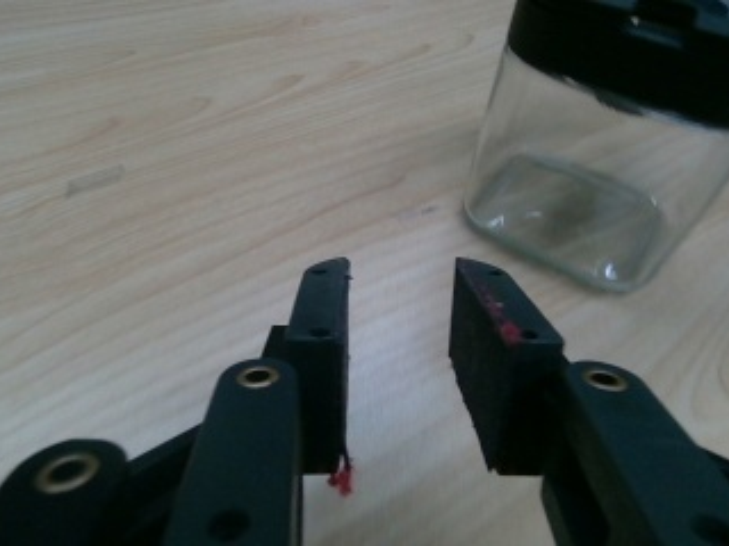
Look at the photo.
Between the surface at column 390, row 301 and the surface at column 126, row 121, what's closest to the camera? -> The surface at column 390, row 301
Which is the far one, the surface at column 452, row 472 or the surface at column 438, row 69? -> The surface at column 438, row 69
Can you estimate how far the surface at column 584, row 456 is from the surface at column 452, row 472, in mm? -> About 72 millimeters
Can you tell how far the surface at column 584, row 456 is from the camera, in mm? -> About 62 millimeters
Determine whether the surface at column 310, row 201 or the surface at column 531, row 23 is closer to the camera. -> The surface at column 531, row 23
